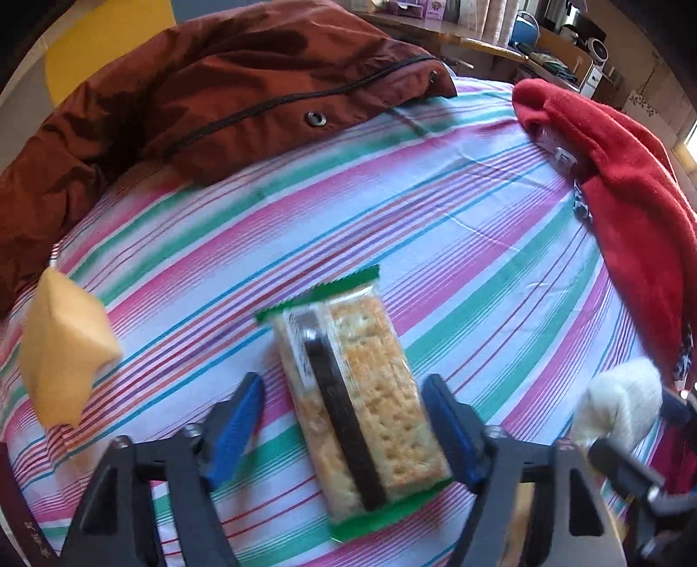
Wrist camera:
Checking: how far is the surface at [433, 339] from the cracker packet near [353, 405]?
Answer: Roughly 2.2 inches.
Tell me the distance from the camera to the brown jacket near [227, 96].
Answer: I'd estimate 5.4 inches.
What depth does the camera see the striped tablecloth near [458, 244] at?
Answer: 5.9 inches or so.
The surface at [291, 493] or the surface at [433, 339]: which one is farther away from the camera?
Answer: The surface at [433, 339], I'd say.
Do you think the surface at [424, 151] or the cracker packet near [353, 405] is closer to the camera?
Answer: Should be the cracker packet near [353, 405].
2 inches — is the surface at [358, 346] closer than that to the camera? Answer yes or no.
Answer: No
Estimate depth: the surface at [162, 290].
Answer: Depth: 5.2 inches.
